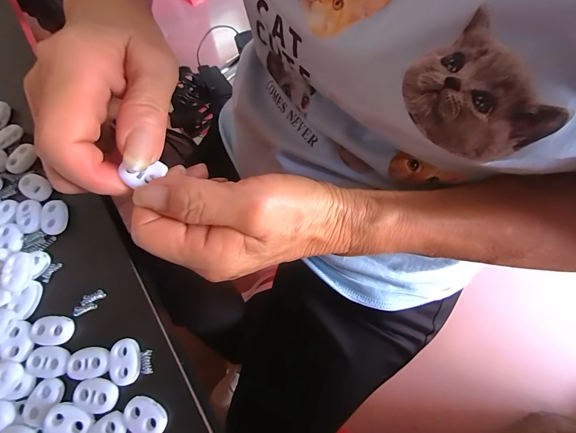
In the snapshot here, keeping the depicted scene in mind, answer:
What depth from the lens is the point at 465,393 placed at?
90.0 centimetres

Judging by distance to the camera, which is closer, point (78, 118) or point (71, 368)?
point (78, 118)

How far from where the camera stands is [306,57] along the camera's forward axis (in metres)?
0.18

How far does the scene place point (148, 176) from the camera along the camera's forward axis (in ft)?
0.52

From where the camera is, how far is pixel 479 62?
4.66 inches

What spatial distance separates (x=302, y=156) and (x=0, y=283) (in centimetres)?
20.3

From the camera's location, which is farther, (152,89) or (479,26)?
(152,89)

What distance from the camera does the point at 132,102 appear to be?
0.15 meters

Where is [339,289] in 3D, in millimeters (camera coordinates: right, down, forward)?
(49, 70, 294)

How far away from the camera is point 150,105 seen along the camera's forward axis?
15.6 cm

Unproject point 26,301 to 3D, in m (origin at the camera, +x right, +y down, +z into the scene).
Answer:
(-0.152, 0.050, 0.178)

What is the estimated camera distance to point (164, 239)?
0.486ft

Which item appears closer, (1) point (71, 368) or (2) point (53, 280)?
(1) point (71, 368)

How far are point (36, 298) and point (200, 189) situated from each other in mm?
130

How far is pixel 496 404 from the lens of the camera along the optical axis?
34.13 inches

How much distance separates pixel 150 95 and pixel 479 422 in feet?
3.50

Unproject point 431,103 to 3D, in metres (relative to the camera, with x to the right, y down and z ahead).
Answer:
(0.064, -0.051, 0.137)

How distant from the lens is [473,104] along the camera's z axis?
129 mm

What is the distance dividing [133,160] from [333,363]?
0.35m

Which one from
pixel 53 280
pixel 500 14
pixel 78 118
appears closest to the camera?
pixel 500 14

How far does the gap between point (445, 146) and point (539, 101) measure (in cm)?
3.7

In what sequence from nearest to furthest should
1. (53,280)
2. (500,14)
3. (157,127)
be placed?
(500,14)
(157,127)
(53,280)

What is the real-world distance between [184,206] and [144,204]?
2.4cm
